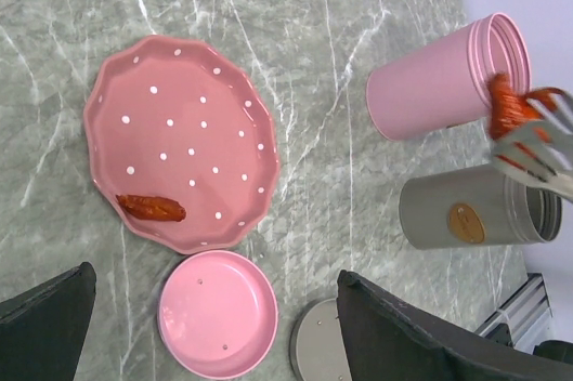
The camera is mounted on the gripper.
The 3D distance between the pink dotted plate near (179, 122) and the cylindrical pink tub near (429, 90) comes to 309mm.
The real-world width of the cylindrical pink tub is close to 105mm.
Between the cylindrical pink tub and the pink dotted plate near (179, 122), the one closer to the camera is the pink dotted plate.
